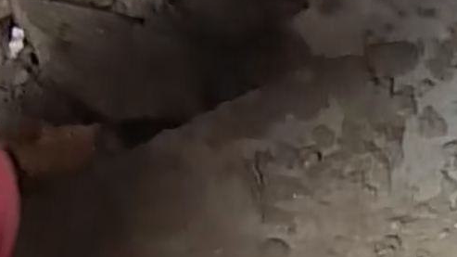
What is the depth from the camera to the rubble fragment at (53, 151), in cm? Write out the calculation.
Opposite edges: (8, 153), (100, 130)
Physical size parallel to the image plane ≈ 9.4 cm
Apparent size = sqrt((100 - 8)^2 + (153 - 130)^2) = 95 px
Focal length ≈ 730 px
Depth = focal length * physical size / apparent size = 730 * 9.4 / 95 = 72.2 cm
